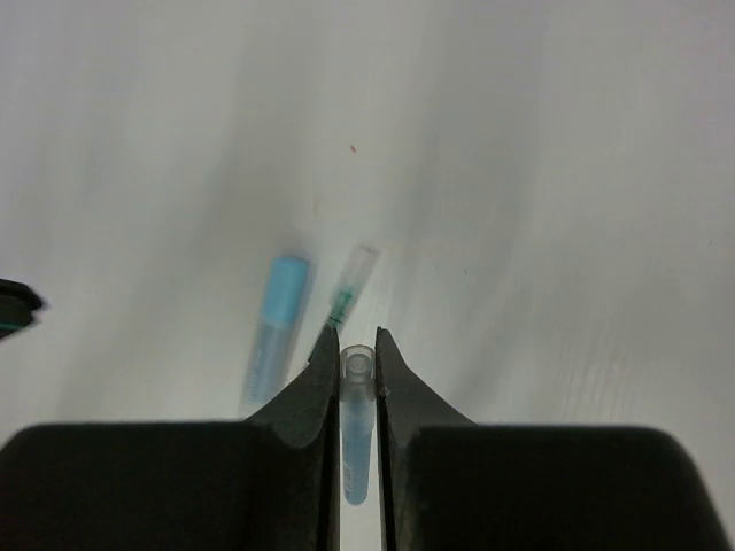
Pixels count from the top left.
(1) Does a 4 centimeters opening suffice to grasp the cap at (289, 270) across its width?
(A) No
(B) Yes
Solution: B
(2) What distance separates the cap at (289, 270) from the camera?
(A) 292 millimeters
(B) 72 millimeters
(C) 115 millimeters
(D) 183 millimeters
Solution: A
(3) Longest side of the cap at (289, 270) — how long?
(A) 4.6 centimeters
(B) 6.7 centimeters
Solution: A
